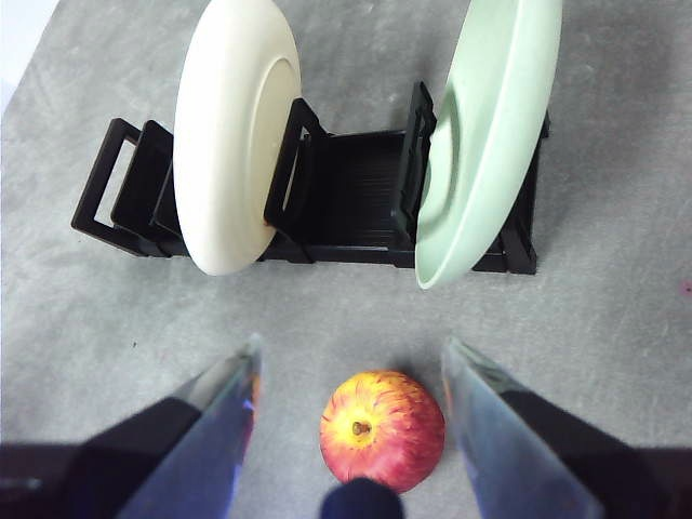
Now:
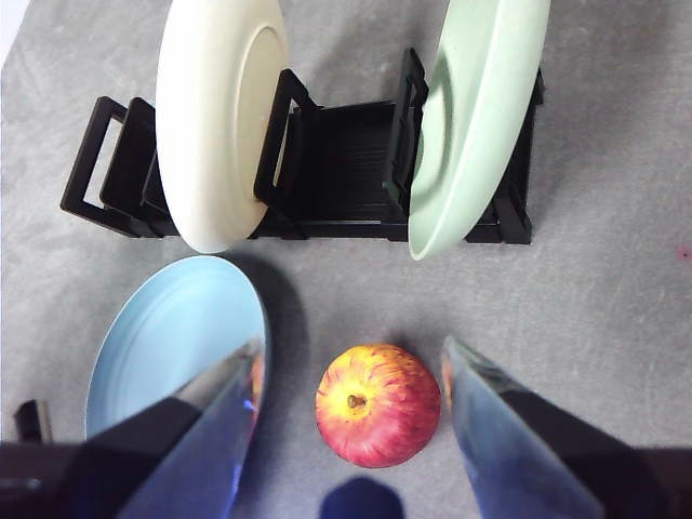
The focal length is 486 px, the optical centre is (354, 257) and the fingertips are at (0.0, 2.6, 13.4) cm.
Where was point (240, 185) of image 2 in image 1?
[251, 209]
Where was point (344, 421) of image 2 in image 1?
[348, 448]
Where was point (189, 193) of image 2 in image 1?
[202, 215]
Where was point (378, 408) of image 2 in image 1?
[383, 436]
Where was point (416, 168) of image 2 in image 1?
[423, 197]
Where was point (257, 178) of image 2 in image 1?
[268, 203]
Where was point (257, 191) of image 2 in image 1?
[267, 216]
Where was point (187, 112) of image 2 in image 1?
[203, 140]
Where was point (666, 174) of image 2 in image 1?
[669, 209]
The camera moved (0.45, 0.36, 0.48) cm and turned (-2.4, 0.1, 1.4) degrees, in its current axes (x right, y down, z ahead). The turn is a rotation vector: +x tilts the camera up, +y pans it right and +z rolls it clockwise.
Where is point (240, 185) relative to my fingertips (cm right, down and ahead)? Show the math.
Match in image 1: (251, 209)
Lens distortion: small
With the camera's turn undone = (251, 209) rotated by (2.4, -0.1, -1.4) degrees = (248, 191)
Parallax in x = 248 − 240 = 8 px, too small to triangulate
Estimated depth ≈ 31.3 cm
Right of the camera = (x − centre x) × depth ÷ focal length = (240 − 354) × 31.3 ÷ 486 = -7.3 cm
Down from the camera = (y − centre y) × depth ÷ focal length = (185 − 257) × 31.3 ÷ 486 = -4.6 cm
From the fingertips = (right, down, depth) − fingertips = (-7.3, -4.6, 31.3) − (0.0, 2.6, 13.4) = (-7.3, -7.2, 17.9) cm
Would the fingertips close on that exact spot? no
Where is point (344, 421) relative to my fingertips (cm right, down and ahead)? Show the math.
Match in image 1: (348, 448)
Lens distortion: small
With the camera's turn undone = (348, 448) rotated by (2.4, -0.1, -1.4) degrees = (352, 425)
Parallax in x = 352 − 344 = 8 px, too small to triangulate
Estimated depth ≈ 27.7 cm
Right of the camera = (x − centre x) × depth ÷ focal length = (344 − 354) × 27.7 ÷ 486 = -0.6 cm
Down from the camera = (y − centre y) × depth ÷ focal length = (421 − 257) × 27.7 ÷ 486 = 9.3 cm
From the fingertips = (right, down, depth) − fingertips = (-0.6, 9.3, 27.7) − (0.0, 2.6, 13.4) = (-0.6, 6.7, 14.3) cm
Would the fingertips close on that exact spot? no
